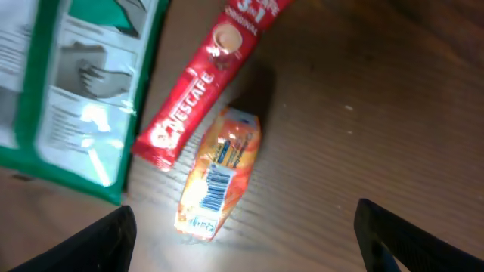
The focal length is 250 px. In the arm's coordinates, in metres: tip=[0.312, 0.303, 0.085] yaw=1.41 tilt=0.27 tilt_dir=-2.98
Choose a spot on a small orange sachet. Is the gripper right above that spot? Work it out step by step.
Small orange sachet: pixel (220, 170)
Spot straight below the gripper: (247, 180)
Offset right in the image ≈ -0.014 m
Offset up in the image ≈ 0.008 m
Image right, in the arm's axes = (cos(yaw), sin(yaw)) = (cos(1.41), sin(1.41)) = (0.160, 0.987)
Image up, in the arm's axes = (-sin(yaw), cos(yaw)) = (-0.987, 0.160)
Move = offset right × image right + offset up × image up = -0.014 × (0.160, 0.987) + 0.008 × (-0.987, 0.160) = (-0.010, -0.013) m
Goal = tip + move = (0.312, 0.303) + (-0.010, -0.013) = (0.302, 0.290) m
Length of the move = √((-0.010)² + (-0.013)²) = 0.016 m
Lined up (within 0.02 m)? 0.016 < 0.02, so yes
